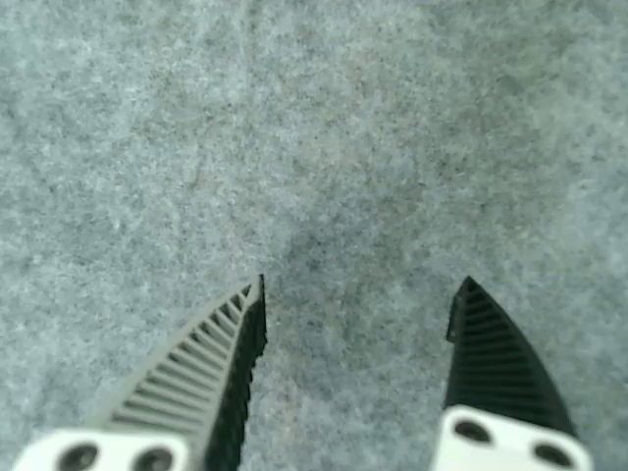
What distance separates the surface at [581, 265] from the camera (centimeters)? about 12.5 cm
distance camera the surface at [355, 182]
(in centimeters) about 12.5 cm
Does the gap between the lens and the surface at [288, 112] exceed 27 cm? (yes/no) no
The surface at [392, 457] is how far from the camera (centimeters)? about 13.3 cm
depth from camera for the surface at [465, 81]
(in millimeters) about 121 mm
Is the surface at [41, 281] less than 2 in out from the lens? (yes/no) no
